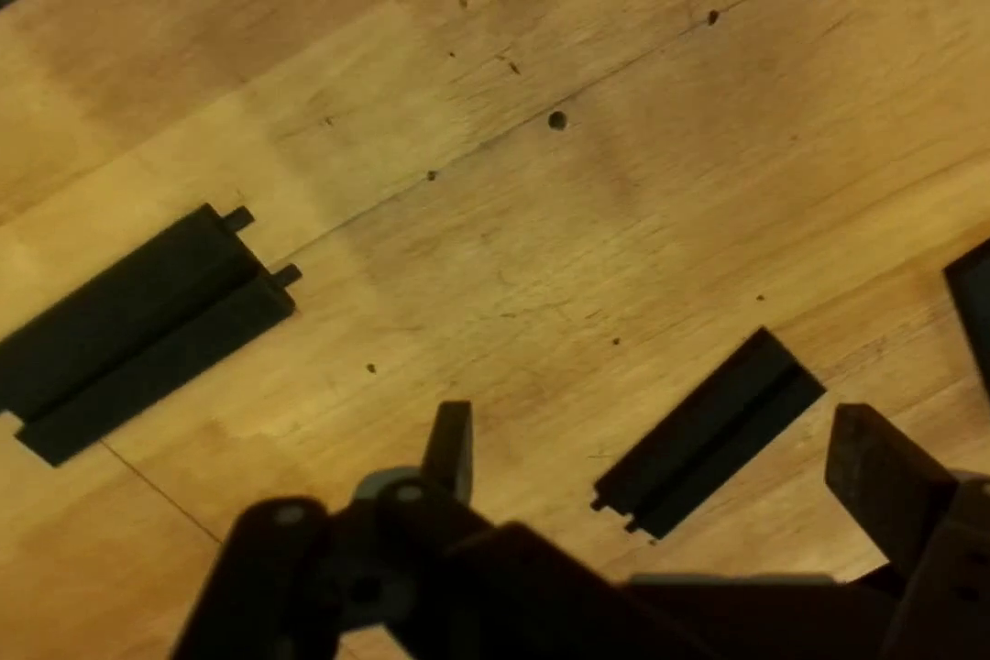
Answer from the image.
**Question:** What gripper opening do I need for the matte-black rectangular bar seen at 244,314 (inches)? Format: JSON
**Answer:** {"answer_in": 1}

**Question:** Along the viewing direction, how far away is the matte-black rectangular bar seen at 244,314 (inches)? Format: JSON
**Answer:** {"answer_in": 13}

